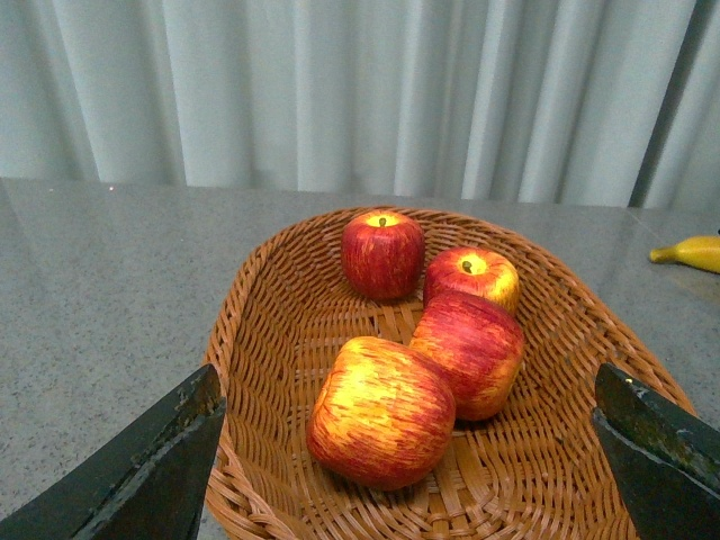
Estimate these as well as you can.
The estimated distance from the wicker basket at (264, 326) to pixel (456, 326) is 0.130 m.
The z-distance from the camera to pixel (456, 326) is 0.242 m.
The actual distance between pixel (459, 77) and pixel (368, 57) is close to 0.125 m.
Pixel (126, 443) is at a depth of 0.072 m.
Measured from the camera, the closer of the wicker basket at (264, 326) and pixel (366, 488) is pixel (366, 488).
